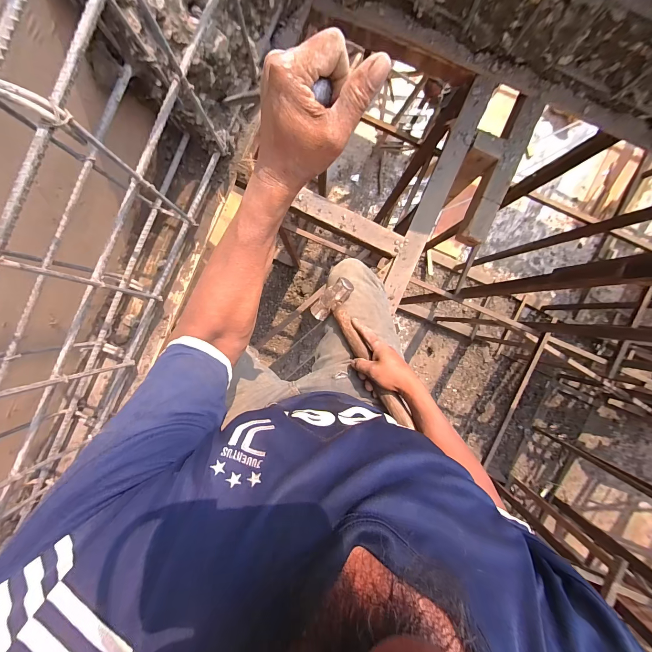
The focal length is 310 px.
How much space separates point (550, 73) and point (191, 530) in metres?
0.956

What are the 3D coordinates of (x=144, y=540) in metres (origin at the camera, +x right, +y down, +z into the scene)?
(-0.104, 0.122, 0.174)

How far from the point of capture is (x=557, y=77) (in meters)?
0.637

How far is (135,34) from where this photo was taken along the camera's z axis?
406mm

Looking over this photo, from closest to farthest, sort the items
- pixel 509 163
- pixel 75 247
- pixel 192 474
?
pixel 192 474 < pixel 75 247 < pixel 509 163

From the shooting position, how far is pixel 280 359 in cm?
177.7

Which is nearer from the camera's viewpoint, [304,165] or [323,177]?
[304,165]

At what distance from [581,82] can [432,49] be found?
0.314 m

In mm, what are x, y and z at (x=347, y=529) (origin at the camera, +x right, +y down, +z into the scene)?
(13, 124, 187)

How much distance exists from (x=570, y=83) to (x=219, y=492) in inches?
37.71

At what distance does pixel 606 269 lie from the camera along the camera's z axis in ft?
2.973

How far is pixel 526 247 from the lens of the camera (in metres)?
2.336

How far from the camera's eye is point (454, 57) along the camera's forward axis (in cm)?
66.5

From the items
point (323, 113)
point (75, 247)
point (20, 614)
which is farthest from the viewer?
point (75, 247)

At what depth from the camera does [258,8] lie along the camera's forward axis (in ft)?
1.815

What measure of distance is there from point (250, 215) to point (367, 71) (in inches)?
5.78

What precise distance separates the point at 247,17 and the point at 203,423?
2.312 ft

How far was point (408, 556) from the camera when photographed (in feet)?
0.613

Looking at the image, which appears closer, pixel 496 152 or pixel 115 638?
pixel 115 638

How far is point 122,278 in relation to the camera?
624 millimetres

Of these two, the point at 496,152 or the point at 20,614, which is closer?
the point at 20,614

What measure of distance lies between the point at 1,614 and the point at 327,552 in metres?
0.155

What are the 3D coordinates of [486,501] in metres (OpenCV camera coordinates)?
(0.138, 0.151, 0.263)
